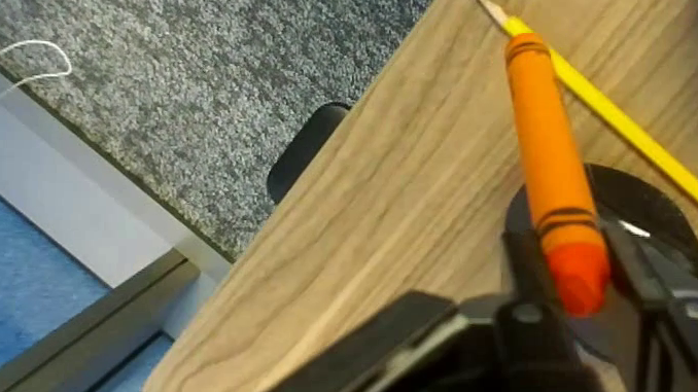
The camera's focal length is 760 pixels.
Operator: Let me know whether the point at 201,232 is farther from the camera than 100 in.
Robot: no
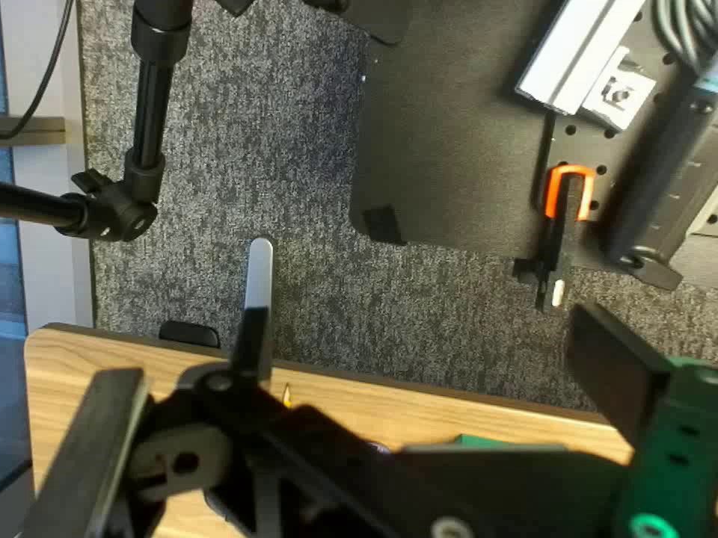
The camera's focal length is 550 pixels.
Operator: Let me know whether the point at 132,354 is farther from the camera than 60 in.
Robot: no
